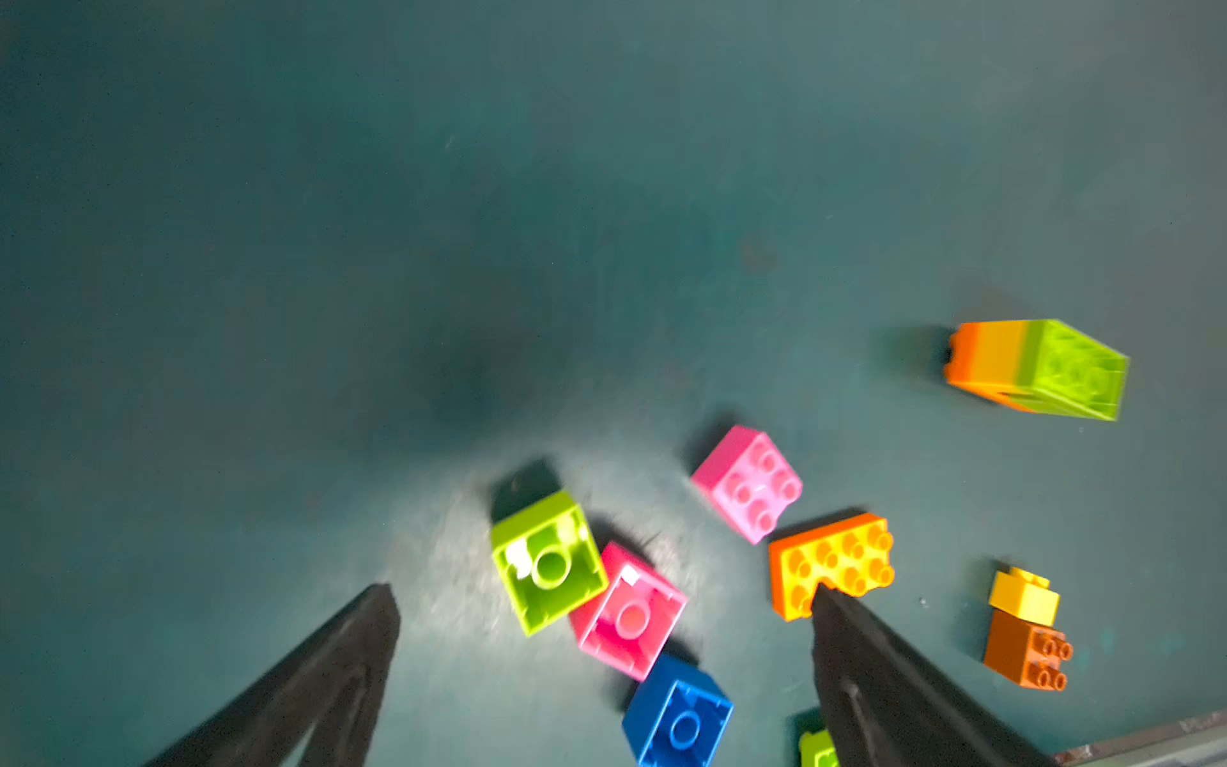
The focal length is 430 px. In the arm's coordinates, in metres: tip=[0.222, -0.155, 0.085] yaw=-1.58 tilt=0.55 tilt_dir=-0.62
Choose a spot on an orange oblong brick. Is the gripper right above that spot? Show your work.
Orange oblong brick: at (837, 555)
Where the gripper would land: (555, 527)
Error right in the image ≈ 0.128 m
Error up in the image ≈ -0.029 m
Image right, in the arm's axes = (cos(yaw), sin(yaw)) = (cos(-1.58), sin(-1.58)) = (-0.009, -1.000)
Image up, in the arm's axes = (-sin(yaw), cos(yaw)) = (1.000, -0.009)
Move = error right × image right + error up × image up = 0.128 × (-0.009, -1.000) + (-0.029) × (1.000, -0.009) = (-0.030, -0.128) m
Target = tip + move = (0.222, -0.155) + (-0.030, -0.128) = (0.192, -0.283) m
Length of the move = √((-0.030)² + (-0.128)²) = 0.131 m
Lined up (within 0.02 m)? 0.131 ≥ 0.02, so no
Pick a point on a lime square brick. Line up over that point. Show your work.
Lime square brick: at (547, 560)
Where the gripper would land: (555, 527)
Error right in the image ≈ -0.003 m
Error up in the image ≈ -0.011 m
Image right, in the arm's axes = (cos(yaw), sin(yaw)) = (cos(-1.58), sin(-1.58)) = (-0.009, -1.000)
Image up, in the arm's axes = (-sin(yaw), cos(yaw)) = (1.000, -0.009)
Move = error right × image right + error up × image up = -0.003 × (-0.009, -1.000) + (-0.011) × (1.000, -0.009) = (-0.011, 0.003) m
Target = tip + move = (0.222, -0.155) + (-0.011, 0.003) = (0.211, -0.152) m
Length of the move = √((-0.011)² + 0.003²) = 0.011 m
Lined up before moving (within 0.02 m)? 0.011 < 0.02, so yes
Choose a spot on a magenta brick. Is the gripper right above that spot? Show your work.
Magenta brick: at (748, 480)
Where the gripper would land: (555, 527)
Error right in the image ≈ 0.077 m
Error up in the image ≈ 0.009 m
Image right, in the arm's axes = (cos(yaw), sin(yaw)) = (cos(-1.58), sin(-1.58)) = (-0.009, -1.000)
Image up, in the arm's axes = (-sin(yaw), cos(yaw)) = (1.000, -0.009)
Move = error right × image right + error up × image up = 0.077 × (-0.009, -1.000) + 0.009 × (1.000, -0.009) = (0.008, -0.077) m
Target = tip + move = (0.222, -0.155) + (0.008, -0.077) = (0.230, -0.232) m
Length of the move = √(0.008² + (-0.077)²) = 0.077 m
Lined up (within 0.02 m)? 0.077 ≥ 0.02, so no
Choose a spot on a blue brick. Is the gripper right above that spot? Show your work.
Blue brick: at (679, 712)
Where the gripper would land: (555, 527)
Error right in the image ≈ 0.047 m
Error up in the image ≈ -0.072 m
Image right, in the arm's axes = (cos(yaw), sin(yaw)) = (cos(-1.58), sin(-1.58)) = (-0.009, -1.000)
Image up, in the arm's axes = (-sin(yaw), cos(yaw)) = (1.000, -0.009)
Move = error right × image right + error up × image up = 0.047 × (-0.009, -1.000) + (-0.072) × (1.000, -0.009) = (-0.072, -0.046) m
Target = tip + move = (0.222, -0.155) + (-0.072, -0.046) = (0.150, -0.201) m
Length of the move = √((-0.072)² + (-0.046)²) = 0.085 m
Lined up (within 0.02 m)? 0.085 ≥ 0.02, so no
